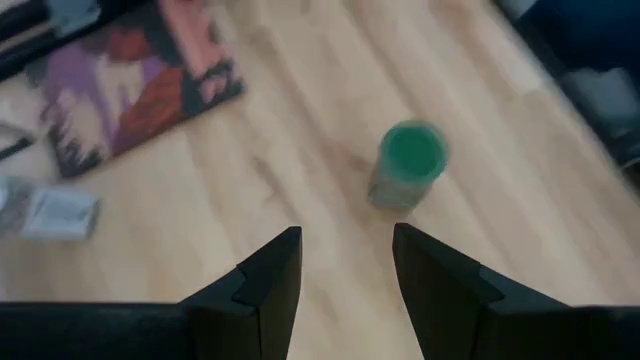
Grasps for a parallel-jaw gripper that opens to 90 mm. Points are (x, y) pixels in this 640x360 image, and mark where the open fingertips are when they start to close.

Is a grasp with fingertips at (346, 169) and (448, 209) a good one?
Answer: Yes

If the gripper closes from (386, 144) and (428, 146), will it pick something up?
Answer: No

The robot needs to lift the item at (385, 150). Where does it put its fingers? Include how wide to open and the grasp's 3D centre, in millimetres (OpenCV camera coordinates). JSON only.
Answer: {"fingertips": [[367, 143], [446, 188]], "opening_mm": 66, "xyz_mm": [61, -13, 240]}

